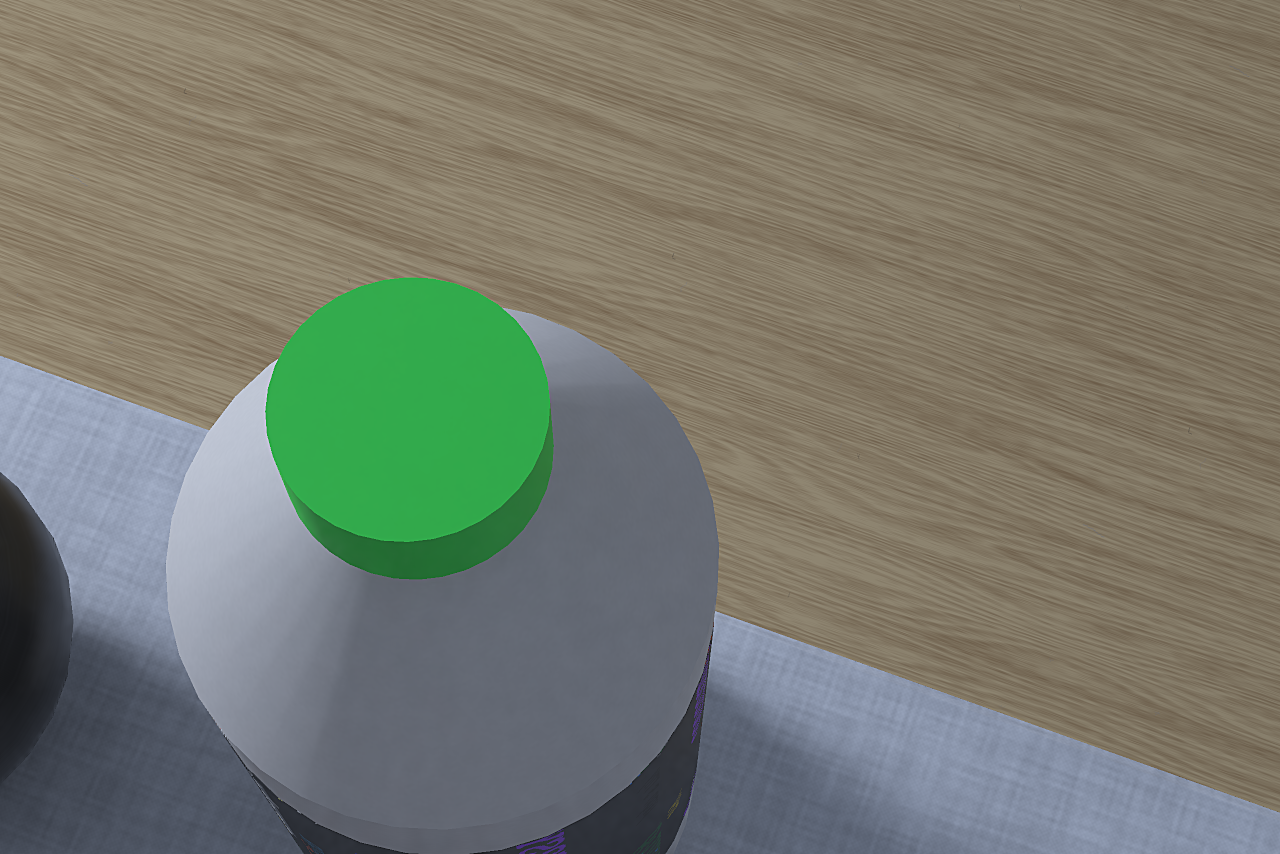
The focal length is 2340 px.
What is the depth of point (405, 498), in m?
0.243
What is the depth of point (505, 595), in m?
0.263
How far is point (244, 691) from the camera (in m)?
0.280
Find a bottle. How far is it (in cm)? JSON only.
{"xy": [451, 584], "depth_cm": 26.0}
